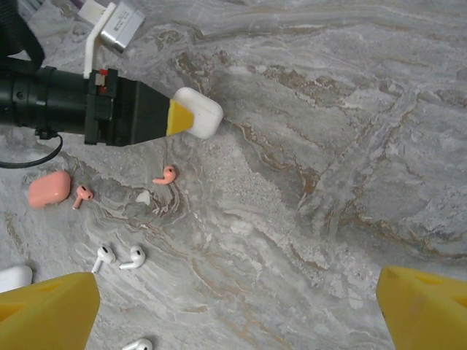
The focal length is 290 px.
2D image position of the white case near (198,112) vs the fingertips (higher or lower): Higher.
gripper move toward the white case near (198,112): 39mm to the left / 3mm up / 216mm forward.
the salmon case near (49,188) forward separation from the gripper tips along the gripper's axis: 263mm.
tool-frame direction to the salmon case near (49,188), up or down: Down.
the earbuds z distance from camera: 310mm.
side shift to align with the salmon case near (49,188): 250mm to the left.
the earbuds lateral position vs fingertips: 113mm to the left.
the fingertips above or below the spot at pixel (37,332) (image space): Above.
